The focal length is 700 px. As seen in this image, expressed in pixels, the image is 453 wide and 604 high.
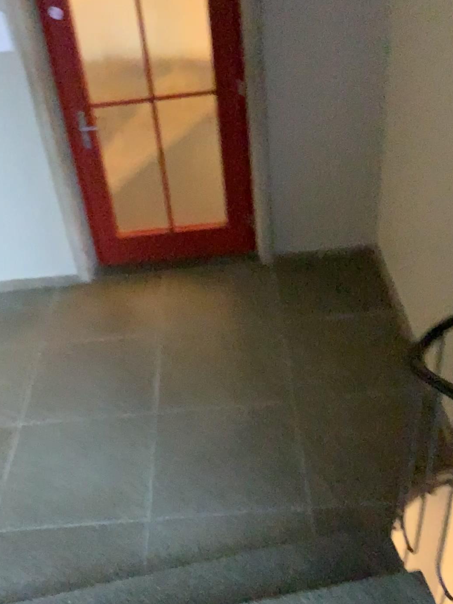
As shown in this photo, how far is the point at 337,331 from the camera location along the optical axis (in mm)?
4052

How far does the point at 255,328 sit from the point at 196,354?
1.32 feet

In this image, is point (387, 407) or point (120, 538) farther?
point (387, 407)

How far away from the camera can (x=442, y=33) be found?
118 inches

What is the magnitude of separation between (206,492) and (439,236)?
62.6 inches

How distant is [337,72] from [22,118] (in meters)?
1.81

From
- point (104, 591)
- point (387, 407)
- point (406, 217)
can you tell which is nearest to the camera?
point (104, 591)

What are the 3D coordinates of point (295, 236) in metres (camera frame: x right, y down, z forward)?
(0.44, -0.42, 4.56)

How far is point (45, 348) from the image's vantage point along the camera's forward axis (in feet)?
13.7

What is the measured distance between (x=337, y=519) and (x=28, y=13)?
307 centimetres

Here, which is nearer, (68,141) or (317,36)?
(317,36)

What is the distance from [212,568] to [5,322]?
234 cm

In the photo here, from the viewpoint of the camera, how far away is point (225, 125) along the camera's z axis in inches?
169

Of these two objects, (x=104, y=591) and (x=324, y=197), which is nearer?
(x=104, y=591)

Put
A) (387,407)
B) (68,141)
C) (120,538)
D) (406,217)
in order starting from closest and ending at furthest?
(120,538), (387,407), (406,217), (68,141)

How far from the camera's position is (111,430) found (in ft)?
11.8

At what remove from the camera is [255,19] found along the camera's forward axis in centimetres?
384

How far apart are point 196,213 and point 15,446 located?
2.02 metres

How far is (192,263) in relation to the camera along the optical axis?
479 cm

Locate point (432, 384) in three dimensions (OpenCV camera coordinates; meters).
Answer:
(0.72, 0.29, 2.47)

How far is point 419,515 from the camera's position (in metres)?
3.48

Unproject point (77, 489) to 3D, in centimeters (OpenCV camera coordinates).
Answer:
(-70, 89, 327)

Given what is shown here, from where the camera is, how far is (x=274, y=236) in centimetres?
454
